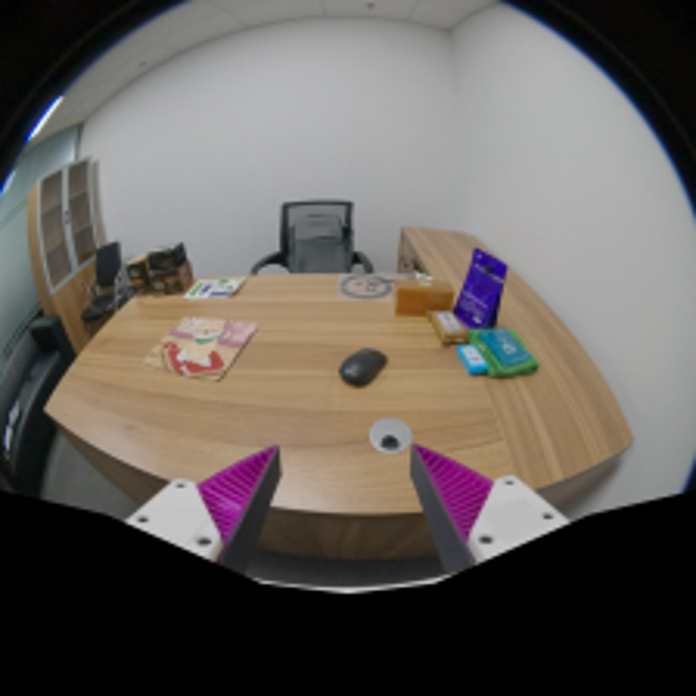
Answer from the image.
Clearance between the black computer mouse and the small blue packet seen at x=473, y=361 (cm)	16.9
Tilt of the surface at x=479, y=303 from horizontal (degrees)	81
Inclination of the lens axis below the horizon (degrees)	39
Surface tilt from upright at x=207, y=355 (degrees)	90
